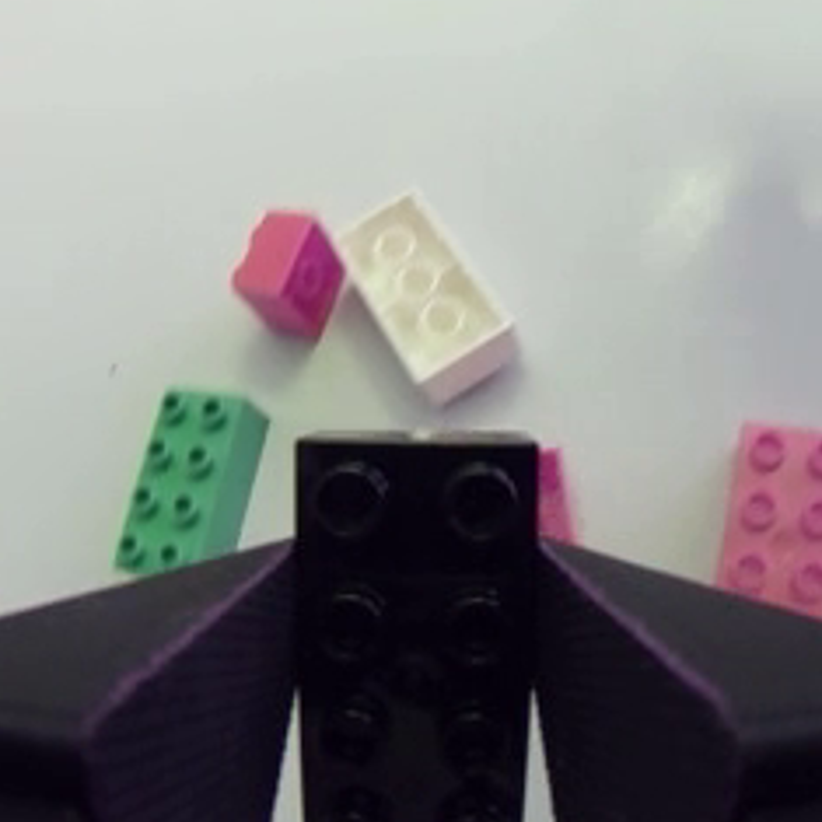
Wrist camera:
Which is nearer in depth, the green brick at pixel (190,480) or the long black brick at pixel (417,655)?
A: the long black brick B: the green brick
A

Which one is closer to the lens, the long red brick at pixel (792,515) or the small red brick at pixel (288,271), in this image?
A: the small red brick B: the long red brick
B

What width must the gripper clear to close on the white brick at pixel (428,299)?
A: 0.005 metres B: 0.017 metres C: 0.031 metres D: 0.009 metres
C

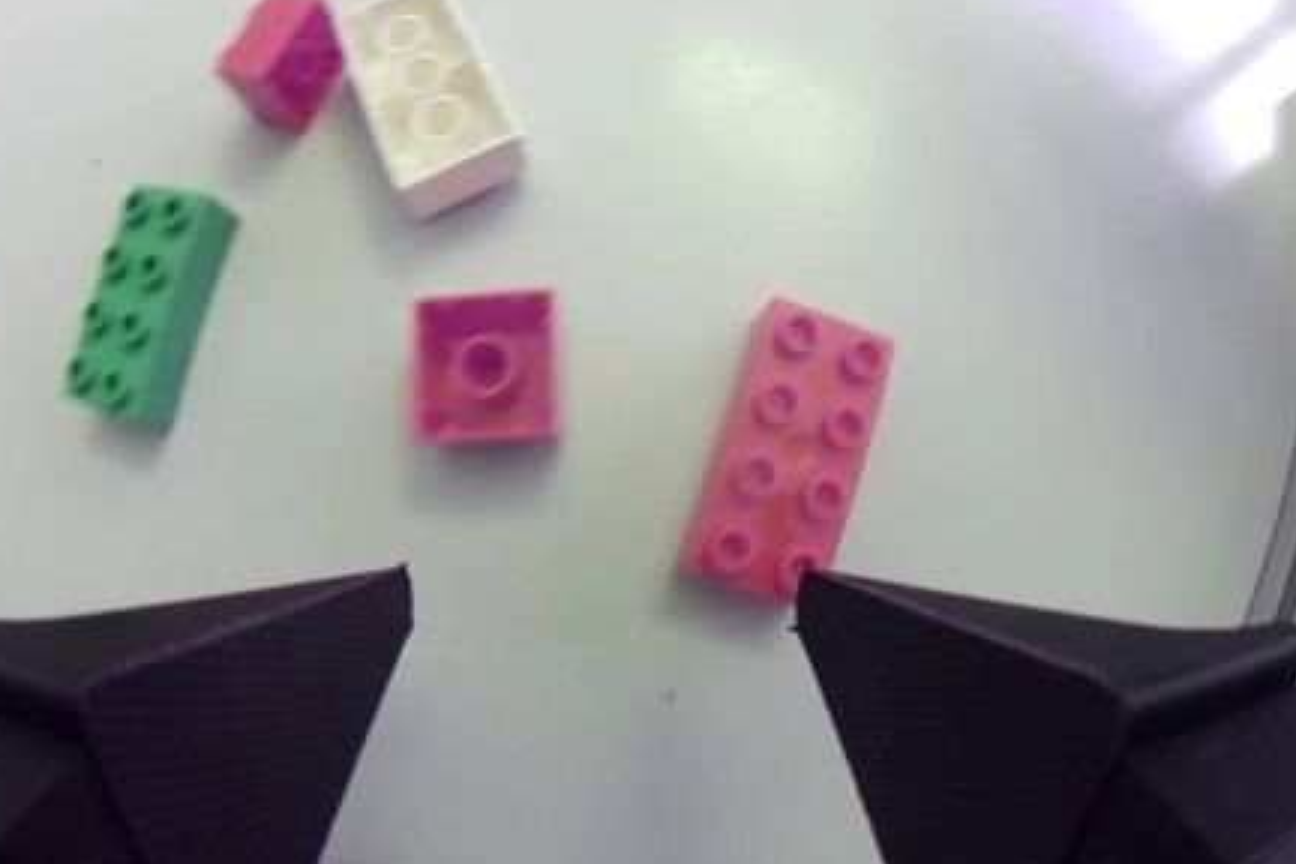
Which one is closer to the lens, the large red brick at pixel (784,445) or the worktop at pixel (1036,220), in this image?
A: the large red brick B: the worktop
A

